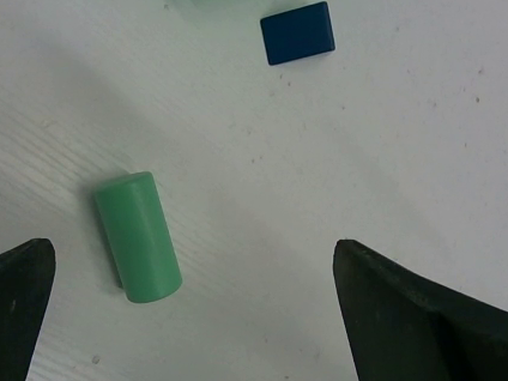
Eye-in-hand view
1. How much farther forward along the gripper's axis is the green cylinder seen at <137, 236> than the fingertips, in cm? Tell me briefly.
4.9 cm or so.
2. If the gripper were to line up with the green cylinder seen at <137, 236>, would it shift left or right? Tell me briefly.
Should be left.
